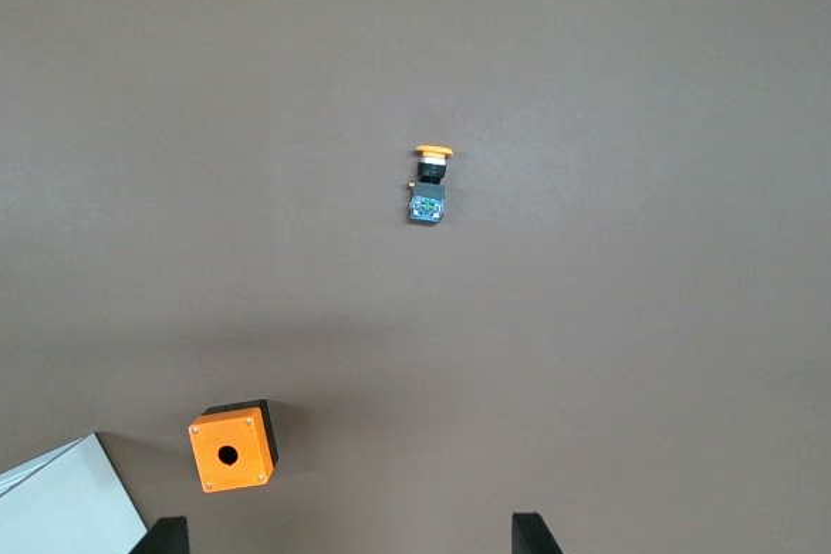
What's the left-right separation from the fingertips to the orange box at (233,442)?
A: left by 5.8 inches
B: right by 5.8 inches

A

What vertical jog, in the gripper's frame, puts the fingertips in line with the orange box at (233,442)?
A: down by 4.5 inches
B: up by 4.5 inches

A

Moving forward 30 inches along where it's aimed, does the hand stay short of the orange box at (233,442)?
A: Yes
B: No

B

